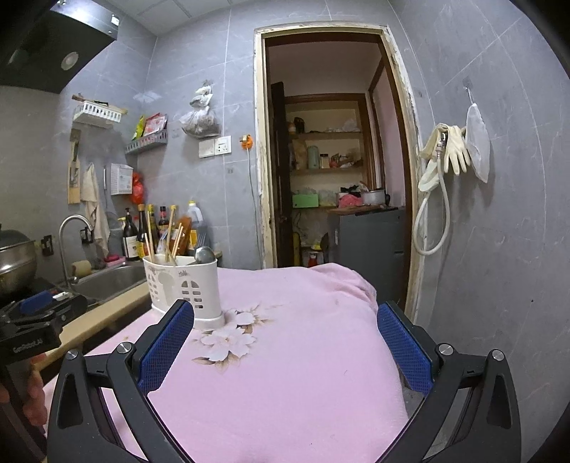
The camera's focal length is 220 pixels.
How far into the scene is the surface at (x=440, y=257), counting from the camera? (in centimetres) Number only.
84.4
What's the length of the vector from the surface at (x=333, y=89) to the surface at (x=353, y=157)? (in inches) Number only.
31.2
